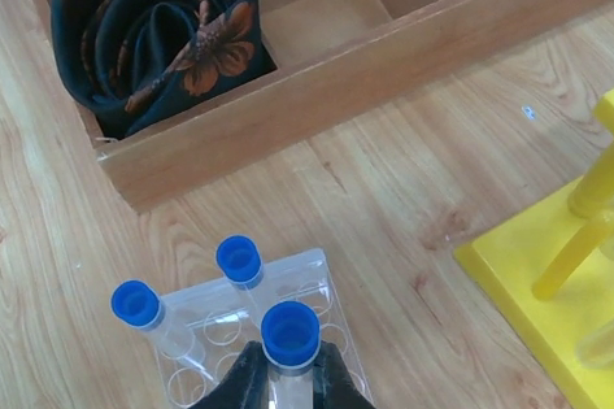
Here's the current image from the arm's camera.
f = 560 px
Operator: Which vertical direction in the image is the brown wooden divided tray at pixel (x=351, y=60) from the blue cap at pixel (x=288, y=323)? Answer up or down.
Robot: up
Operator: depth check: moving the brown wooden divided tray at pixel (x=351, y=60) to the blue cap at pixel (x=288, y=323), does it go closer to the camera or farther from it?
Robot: closer
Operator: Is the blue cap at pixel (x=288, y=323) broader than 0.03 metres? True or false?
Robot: false
